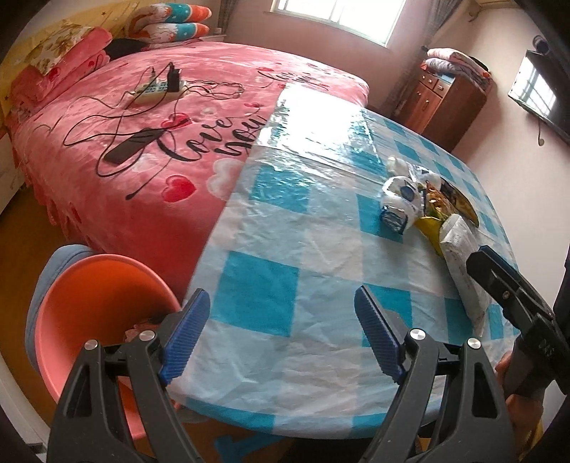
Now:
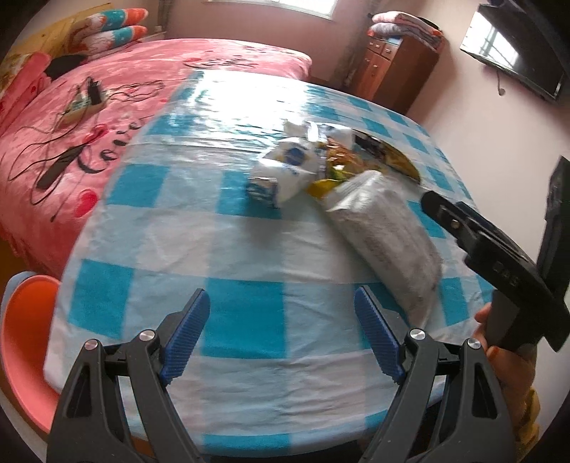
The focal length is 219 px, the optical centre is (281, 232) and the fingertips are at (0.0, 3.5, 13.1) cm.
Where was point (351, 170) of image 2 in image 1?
[445, 212]
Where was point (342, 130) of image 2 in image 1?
[433, 175]
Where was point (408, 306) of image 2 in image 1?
[476, 318]
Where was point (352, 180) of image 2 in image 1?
[447, 220]
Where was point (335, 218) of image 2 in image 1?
[443, 248]
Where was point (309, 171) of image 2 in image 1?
[417, 208]
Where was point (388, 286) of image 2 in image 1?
[464, 302]
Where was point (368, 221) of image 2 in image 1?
[461, 253]
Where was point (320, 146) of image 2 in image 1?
[419, 187]
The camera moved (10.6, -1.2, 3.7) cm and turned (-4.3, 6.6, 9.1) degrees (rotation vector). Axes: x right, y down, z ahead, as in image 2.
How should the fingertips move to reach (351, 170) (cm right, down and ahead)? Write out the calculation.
In image 1: (445, 212)
Lens distortion: too large to triangulate
Depth by eye ≈ 20.4 cm
Right of the camera ≈ 7.0 cm
Down from the camera ≈ -6.2 cm
Offset = (right, down, depth) − fingertips = (7.0, -6.2, 20.4) − (0.0, 3.5, 13.1) = (7.0, -9.7, 7.3) cm
Between the fingers? no
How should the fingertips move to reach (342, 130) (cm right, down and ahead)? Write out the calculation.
In image 1: (433, 175)
Lens distortion: too large to triangulate
Depth by eye ≈ 24.8 cm
Right of the camera ≈ 7.8 cm
Down from the camera ≈ -13.0 cm
Offset = (right, down, depth) − fingertips = (7.8, -13.0, 24.8) − (0.0, 3.5, 13.1) = (7.8, -16.5, 11.7) cm
Between the fingers? no
